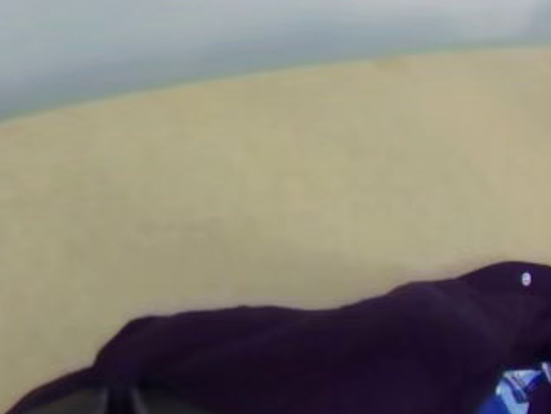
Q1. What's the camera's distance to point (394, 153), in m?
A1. 0.520 meters.

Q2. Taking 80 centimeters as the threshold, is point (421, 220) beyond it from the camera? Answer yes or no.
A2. No.

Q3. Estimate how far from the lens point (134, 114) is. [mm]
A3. 471 millimeters.

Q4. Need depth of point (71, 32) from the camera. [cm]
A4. 43.9 centimeters.

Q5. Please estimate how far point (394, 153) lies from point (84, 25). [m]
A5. 0.290 meters.

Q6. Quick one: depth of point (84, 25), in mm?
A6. 442 millimeters.

